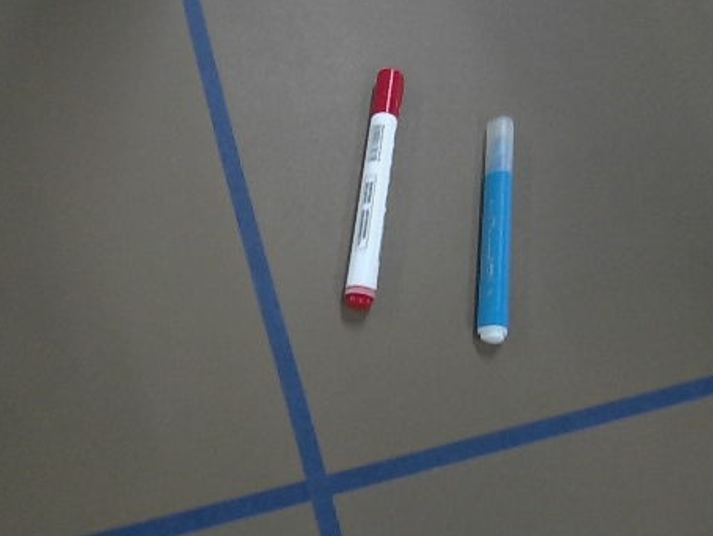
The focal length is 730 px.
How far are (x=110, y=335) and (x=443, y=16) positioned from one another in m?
0.271

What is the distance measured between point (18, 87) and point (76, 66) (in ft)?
0.105

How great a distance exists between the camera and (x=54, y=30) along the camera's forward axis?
15.57 inches

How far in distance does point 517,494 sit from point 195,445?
0.529ft

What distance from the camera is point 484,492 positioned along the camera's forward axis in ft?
1.195

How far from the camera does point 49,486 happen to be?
0.328 meters

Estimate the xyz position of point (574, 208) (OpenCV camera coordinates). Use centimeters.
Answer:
(12.4, -3.4, 42.3)

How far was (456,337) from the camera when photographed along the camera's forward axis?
1.266 feet

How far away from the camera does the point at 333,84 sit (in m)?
0.418

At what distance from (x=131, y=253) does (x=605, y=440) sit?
0.263 metres

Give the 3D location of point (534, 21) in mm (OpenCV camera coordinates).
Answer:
(111, -153, 458)

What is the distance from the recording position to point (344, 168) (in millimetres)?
403

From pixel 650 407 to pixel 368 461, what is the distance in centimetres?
15.7

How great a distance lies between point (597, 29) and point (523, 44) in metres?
0.053

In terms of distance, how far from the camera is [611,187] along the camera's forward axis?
431 mm

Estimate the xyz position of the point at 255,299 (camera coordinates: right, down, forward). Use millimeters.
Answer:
(-52, 16, 372)

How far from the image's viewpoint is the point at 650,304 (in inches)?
16.27

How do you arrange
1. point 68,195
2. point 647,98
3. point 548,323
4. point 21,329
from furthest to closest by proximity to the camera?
1. point 647,98
2. point 548,323
3. point 68,195
4. point 21,329

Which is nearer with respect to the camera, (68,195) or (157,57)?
(68,195)

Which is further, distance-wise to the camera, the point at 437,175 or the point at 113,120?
the point at 437,175

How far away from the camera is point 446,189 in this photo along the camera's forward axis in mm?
411

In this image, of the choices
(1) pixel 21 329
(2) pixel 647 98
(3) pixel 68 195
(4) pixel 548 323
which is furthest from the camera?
(2) pixel 647 98

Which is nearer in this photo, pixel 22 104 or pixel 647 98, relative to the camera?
pixel 22 104
